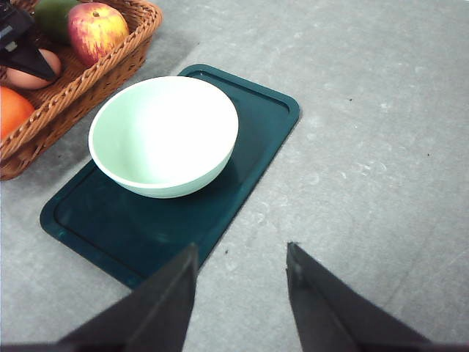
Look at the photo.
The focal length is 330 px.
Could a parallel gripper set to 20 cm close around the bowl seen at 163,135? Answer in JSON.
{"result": true}
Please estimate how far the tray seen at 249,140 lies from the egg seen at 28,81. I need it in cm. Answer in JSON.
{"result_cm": 26.2}
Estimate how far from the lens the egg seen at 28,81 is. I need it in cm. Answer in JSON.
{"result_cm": 38.0}
